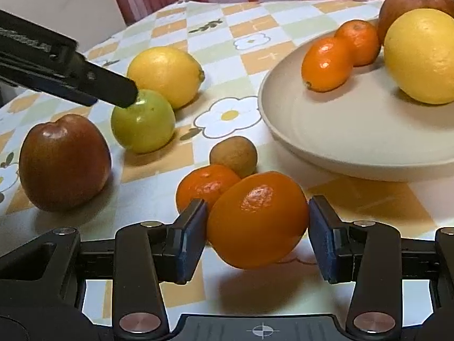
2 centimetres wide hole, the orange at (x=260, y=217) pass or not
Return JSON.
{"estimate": false}
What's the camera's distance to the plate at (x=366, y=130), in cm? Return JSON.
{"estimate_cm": 23.5}
